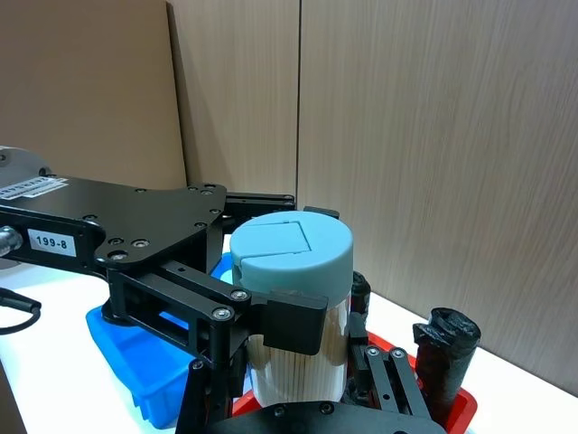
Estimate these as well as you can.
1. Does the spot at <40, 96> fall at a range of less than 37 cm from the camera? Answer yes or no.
No
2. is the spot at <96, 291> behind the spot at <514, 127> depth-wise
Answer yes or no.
Yes
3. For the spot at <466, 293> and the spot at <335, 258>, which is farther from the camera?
The spot at <466, 293>
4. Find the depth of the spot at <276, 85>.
65 cm
